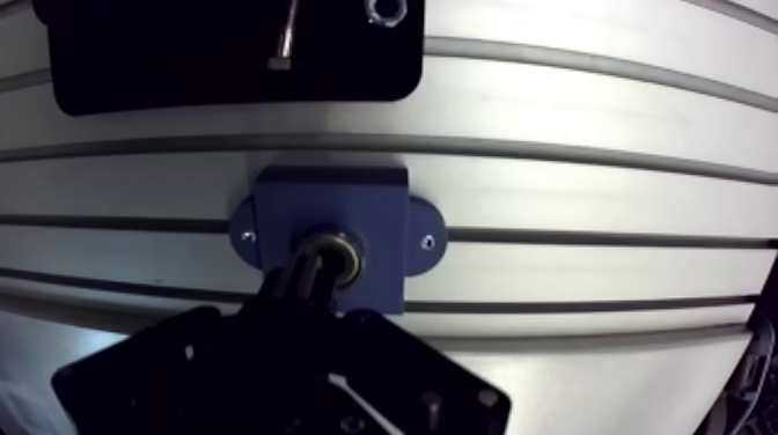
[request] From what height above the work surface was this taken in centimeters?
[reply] It's 21.4 centimeters up.
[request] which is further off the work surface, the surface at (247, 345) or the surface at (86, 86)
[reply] It's the surface at (247, 345).
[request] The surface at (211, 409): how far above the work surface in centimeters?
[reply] It's 15.8 centimeters up.
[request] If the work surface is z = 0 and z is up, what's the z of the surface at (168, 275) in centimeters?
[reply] Its height is 0.0 centimeters.
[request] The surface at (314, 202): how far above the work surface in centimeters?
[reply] It's 2.4 centimeters up.
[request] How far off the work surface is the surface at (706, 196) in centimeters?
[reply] It's 0.0 centimeters up.
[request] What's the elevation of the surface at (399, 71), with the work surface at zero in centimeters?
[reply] It's 1.5 centimeters up.
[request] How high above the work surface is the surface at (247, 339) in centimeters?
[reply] Its height is 13.1 centimeters.
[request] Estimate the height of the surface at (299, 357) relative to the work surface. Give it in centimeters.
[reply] Its height is 13.7 centimeters.
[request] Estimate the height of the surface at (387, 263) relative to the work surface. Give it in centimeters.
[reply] It's 2.5 centimeters up.
